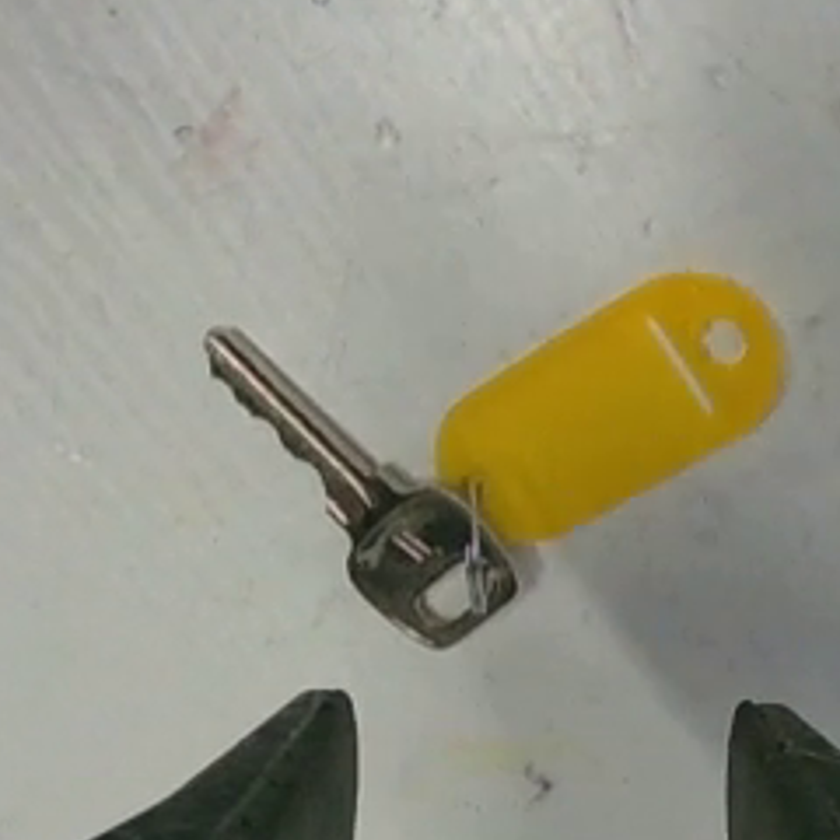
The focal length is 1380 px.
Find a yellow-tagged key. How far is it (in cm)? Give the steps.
Position in the image: (670, 369)
Edges: (477, 484), (767, 315)
Apparent span = √((767 - 477)² + (484 - 315)²) = 336 px
True span ≈ 4.4 cm
Depth = focal length · true span / apparent span = 1380 · 4.4 / 336 = 18.1 cm
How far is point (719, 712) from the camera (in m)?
0.192
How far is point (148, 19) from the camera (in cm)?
16.5
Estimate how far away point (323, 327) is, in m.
0.178
